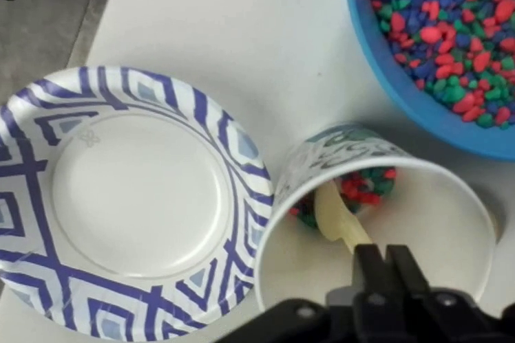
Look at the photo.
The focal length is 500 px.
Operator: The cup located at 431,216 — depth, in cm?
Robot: It's roughly 24.1cm from the lens.
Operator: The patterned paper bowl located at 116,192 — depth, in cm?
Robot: It's roughly 28.3cm from the lens.
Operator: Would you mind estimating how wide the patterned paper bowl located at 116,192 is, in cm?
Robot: Approximately 14.4cm.
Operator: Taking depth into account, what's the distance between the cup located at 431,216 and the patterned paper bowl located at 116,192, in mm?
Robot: That's roughly 171mm.
